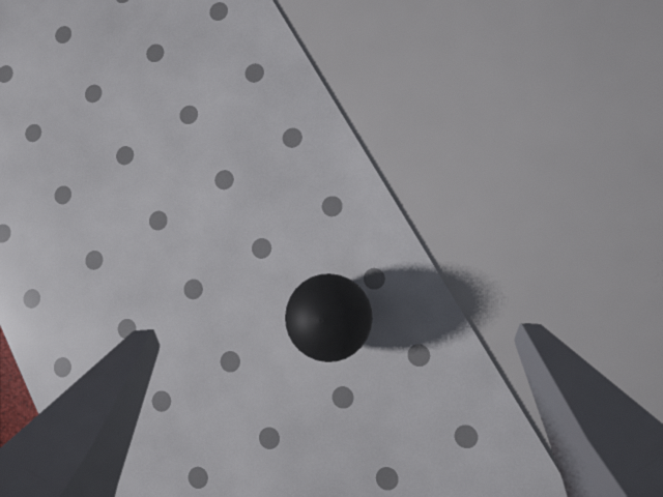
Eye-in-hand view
Does the point at [402, 79] or the ball at [328, 318] sit farther from the camera?
A. the point at [402, 79]
B. the ball at [328, 318]
Answer: A.
How far into the scene is the point at [534, 229], counting from the camera?
A. 8.4 cm
B. 33.4 cm
C. 13.4 cm
D. 21.1 cm
Answer: D.
how far the ball at [328, 318] from the point at [522, 221]
A. 38.2 cm
B. 20.2 cm
C. 5.7 cm
D. 10.7 cm
Answer: D.
Find the distance between the point at [522, 221] and the camera.
A. 32.7 cm
B. 21.2 cm
Answer: B.
From the camera, how far is the point at [450, 407]?
A. 20.8 cm
B. 12.1 cm
C. 36.0 cm
Answer: A.
Please report the distance between the lens and the point at [382, 150].
A. 36.5 cm
B. 22.5 cm
Answer: B.
From this vantage point, how far off is the point at [284, 91]?
A. 23.4 cm
B. 12.2 cm
C. 45.0 cm
D. 86.7 cm
Answer: A.
Please determine how far apart the point at [534, 229] and the point at [382, 150] are.
A. 1.5 cm
B. 2.6 cm
C. 4.7 cm
D. 8.3 cm
Answer: D.
